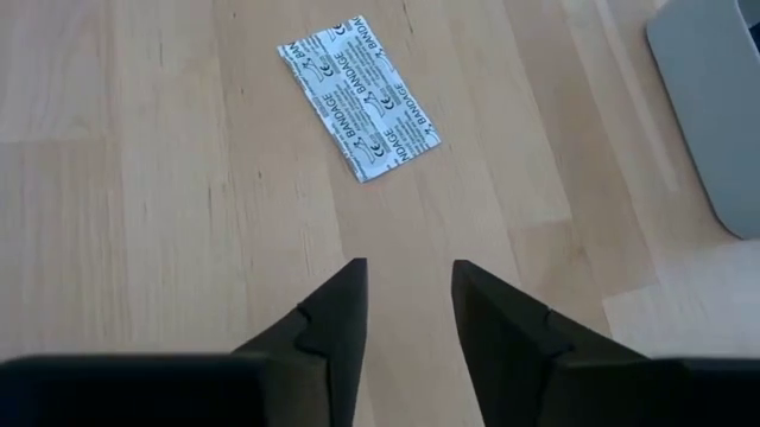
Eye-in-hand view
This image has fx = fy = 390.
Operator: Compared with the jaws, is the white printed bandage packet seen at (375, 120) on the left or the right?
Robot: Left.
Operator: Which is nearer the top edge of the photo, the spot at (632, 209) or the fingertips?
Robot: The spot at (632, 209) is closer to the top edge than the fingertips.
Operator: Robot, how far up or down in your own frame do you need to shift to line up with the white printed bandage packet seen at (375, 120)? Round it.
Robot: 1 inch up.
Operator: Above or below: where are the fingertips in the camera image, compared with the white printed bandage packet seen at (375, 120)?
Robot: The fingertips appear below the white printed bandage packet seen at (375, 120) in the camera image.
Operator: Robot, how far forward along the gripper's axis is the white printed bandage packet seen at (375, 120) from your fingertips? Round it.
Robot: 5 inches.
